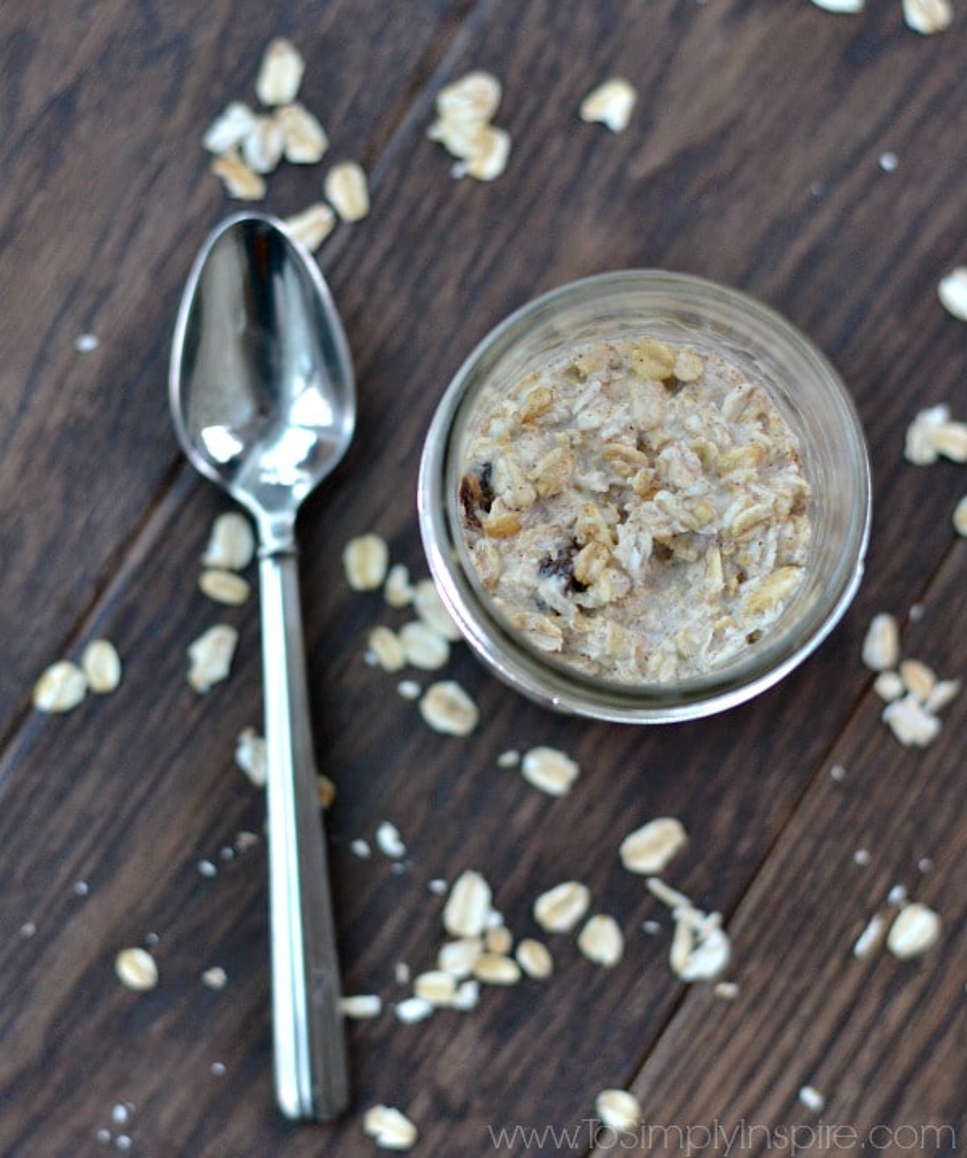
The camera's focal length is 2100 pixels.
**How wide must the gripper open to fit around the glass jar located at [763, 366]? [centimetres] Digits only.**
7.7

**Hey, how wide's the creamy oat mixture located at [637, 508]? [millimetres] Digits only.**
62

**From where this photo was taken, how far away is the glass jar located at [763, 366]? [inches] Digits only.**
14.5

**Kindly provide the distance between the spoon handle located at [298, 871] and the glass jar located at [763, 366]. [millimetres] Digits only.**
121

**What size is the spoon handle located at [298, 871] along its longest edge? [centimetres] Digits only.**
10.1

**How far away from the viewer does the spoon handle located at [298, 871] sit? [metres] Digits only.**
0.376

